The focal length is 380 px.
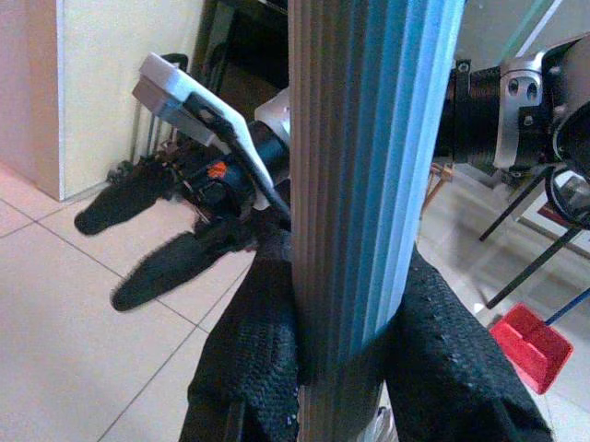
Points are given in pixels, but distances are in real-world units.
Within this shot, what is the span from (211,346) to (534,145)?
247 mm

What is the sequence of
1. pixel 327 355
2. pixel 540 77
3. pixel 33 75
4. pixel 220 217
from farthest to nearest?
1. pixel 33 75
2. pixel 540 77
3. pixel 220 217
4. pixel 327 355

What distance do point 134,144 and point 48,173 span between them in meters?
0.25

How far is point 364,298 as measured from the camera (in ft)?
0.20

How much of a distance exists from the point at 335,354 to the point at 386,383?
0.01 m

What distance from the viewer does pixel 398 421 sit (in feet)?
0.21

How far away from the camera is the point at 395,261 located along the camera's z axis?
60 mm

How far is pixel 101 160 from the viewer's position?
3.432ft

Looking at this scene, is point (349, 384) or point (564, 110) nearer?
point (349, 384)

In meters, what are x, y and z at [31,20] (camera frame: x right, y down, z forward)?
(-0.584, -0.441, 0.816)

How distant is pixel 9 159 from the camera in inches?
38.71

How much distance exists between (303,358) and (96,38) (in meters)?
1.03

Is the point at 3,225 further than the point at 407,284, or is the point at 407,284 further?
the point at 3,225

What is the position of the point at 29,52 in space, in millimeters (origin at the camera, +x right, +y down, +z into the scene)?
(-614, -386, 847)

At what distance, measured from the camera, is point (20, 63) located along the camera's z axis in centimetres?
86.4

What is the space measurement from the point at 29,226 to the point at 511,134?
106.0 cm

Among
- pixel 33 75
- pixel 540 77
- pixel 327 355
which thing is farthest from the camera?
pixel 33 75

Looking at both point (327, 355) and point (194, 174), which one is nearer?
point (327, 355)

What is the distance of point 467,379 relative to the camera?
0.177ft

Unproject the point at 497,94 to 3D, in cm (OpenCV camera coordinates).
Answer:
(12.6, -7.9, 23.0)

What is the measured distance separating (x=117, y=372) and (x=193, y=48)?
0.94 m

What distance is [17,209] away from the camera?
0.94 meters

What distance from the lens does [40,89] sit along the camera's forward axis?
87.4cm
